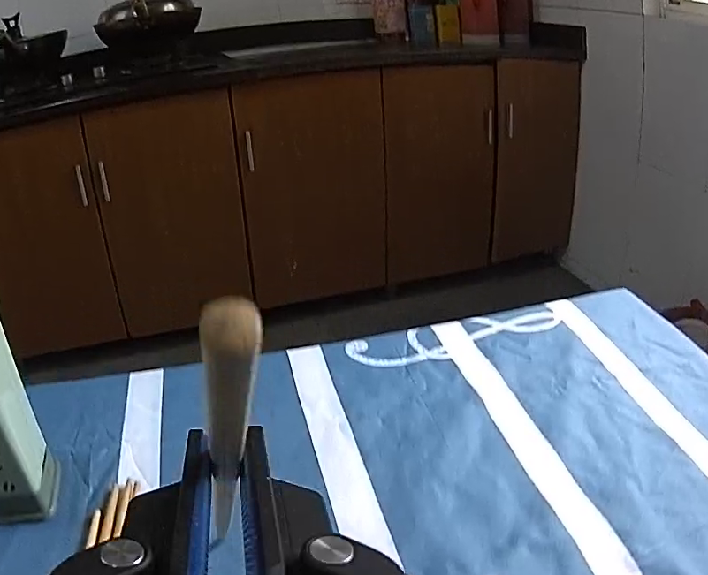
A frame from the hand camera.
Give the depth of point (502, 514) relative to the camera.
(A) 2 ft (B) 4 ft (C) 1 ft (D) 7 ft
C
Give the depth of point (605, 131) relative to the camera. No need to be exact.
5 ft
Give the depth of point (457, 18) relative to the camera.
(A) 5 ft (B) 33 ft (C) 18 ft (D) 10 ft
A
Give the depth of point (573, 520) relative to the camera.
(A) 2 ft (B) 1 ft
B
